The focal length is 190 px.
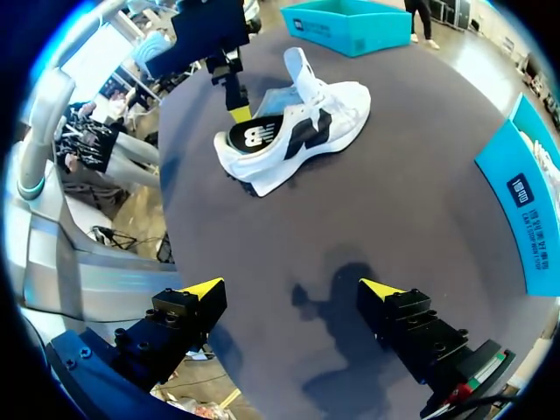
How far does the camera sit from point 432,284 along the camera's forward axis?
0.675ft

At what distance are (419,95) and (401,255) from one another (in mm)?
360

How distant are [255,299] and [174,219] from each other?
0.267 metres

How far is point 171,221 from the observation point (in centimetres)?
36.9

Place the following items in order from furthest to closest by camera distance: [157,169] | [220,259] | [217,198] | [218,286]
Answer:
[157,169], [217,198], [220,259], [218,286]

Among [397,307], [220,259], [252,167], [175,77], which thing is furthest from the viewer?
[175,77]

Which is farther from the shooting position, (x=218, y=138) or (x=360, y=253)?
(x=360, y=253)

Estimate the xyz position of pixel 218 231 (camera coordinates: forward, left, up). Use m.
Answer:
(0.324, 0.138, -0.030)

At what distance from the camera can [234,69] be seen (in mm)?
123

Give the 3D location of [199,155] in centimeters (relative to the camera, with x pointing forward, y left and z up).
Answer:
(39.3, 22.6, 14.6)

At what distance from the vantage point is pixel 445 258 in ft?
0.682

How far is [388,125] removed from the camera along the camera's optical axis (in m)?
0.283

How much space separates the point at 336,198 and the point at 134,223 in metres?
2.432

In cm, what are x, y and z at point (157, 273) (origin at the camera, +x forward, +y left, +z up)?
(52.7, 50.1, -21.7)

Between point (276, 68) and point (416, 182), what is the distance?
0.477 m

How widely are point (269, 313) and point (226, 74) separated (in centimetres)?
31.4

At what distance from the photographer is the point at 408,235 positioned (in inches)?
9.29

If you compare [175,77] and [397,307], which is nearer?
[397,307]

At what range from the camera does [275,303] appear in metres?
0.265

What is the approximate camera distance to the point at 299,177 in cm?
30.5

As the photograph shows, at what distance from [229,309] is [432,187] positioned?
0.406 meters

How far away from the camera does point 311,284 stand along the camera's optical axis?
25.9 centimetres
